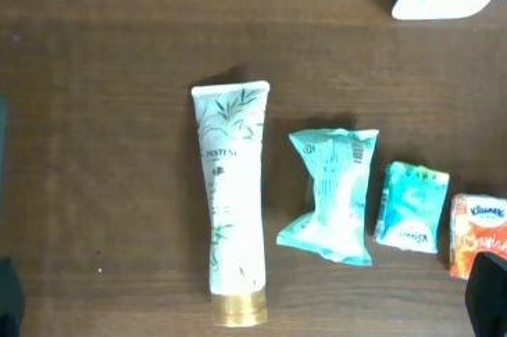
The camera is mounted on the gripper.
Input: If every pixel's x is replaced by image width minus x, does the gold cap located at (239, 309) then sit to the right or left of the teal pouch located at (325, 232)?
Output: Right
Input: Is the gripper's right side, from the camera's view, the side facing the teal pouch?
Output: Yes
